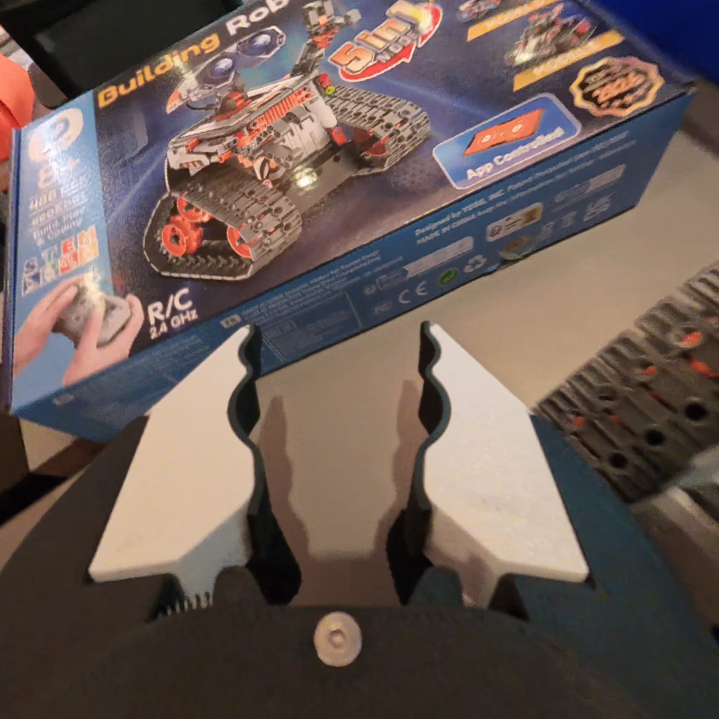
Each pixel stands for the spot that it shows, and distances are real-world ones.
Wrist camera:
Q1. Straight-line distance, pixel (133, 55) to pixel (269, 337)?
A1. 1080 millimeters.

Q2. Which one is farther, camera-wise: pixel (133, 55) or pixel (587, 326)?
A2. Pixel (133, 55).

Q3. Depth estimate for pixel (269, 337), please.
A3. 190 millimeters.

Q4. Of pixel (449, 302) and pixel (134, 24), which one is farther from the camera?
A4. Pixel (134, 24).

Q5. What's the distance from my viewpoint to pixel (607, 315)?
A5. 191 millimeters.

